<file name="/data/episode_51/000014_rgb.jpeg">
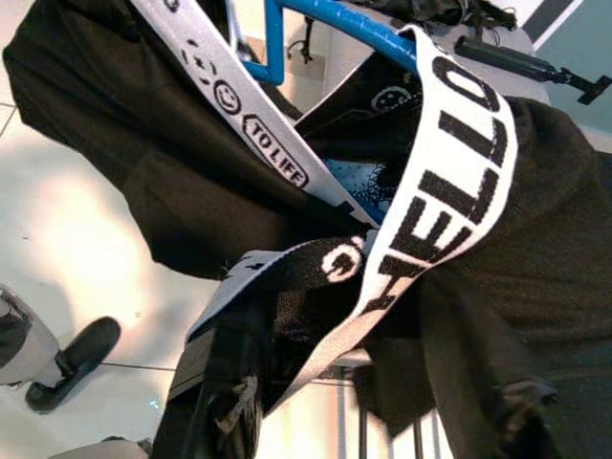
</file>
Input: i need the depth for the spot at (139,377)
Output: 0.722 m
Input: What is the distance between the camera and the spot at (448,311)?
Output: 0.083 m
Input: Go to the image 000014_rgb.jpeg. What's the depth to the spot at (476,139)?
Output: 0.084 m
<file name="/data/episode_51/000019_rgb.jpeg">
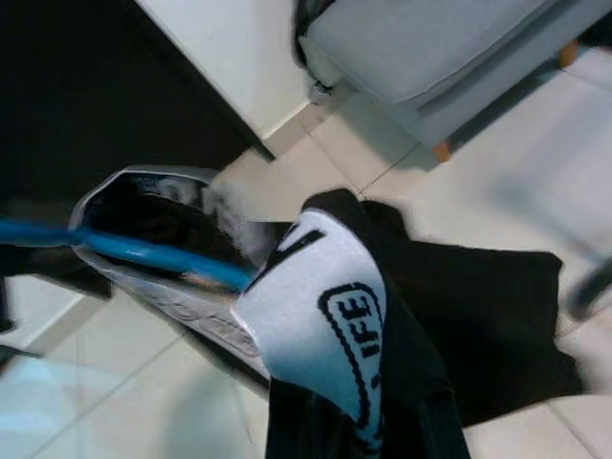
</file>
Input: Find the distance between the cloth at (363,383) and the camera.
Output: 0.063 m
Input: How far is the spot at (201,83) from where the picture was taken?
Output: 0.988 m
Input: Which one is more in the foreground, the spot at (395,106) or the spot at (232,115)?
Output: the spot at (395,106)
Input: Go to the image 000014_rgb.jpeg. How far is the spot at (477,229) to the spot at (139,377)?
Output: 0.779 m
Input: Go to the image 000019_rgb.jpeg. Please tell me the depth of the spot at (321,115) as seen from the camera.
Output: 1.164 m
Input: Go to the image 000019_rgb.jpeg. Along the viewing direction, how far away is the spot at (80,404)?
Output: 1.120 m
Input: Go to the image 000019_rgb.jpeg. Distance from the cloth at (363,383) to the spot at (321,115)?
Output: 1.157 m
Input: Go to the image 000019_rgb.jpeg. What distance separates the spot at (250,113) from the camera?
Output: 1.096 m
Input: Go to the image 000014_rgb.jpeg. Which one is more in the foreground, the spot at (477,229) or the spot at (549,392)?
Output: the spot at (549,392)
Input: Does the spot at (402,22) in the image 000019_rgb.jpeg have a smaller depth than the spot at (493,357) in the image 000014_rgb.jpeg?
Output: no
